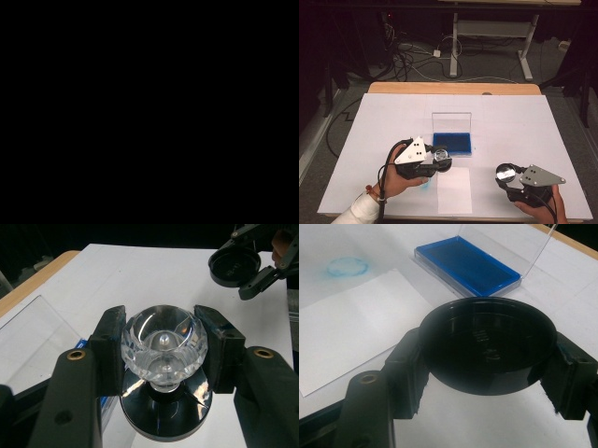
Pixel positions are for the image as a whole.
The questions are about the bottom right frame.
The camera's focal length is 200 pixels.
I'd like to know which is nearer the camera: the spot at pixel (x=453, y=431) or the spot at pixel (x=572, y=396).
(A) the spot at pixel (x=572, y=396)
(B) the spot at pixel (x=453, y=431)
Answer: (A)
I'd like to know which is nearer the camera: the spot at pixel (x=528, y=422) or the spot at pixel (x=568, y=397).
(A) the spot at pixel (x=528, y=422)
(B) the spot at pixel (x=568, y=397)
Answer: (B)
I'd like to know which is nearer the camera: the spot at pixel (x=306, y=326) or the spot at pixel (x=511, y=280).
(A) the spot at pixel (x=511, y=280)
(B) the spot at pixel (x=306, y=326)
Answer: (B)
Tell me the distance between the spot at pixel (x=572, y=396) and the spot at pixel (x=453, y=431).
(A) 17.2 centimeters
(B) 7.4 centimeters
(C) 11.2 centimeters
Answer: (C)
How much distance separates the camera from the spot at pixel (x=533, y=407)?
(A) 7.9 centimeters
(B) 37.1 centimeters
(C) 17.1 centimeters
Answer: (C)
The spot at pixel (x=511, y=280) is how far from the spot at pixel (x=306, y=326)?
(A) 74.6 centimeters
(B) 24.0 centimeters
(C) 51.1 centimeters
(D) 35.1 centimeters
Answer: (B)
